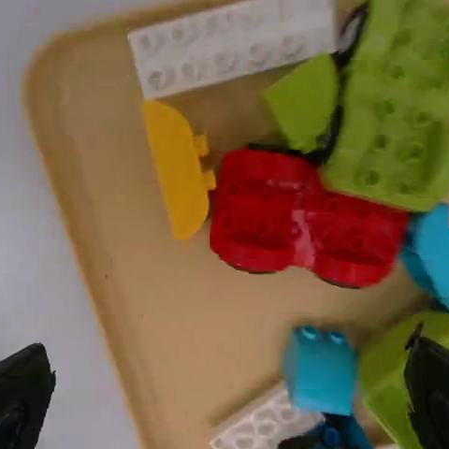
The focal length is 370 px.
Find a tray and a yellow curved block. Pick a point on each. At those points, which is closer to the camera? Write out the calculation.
Tray: at (196, 327), depth ≈ 21.5 cm
Yellow curved block: at (178, 150), depth ≈ 16.5 cm
Depths: 16.5 < 21.5
Closer: yellow curved block
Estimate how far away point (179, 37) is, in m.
0.169
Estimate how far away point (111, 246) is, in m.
0.204
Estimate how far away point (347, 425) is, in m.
0.206
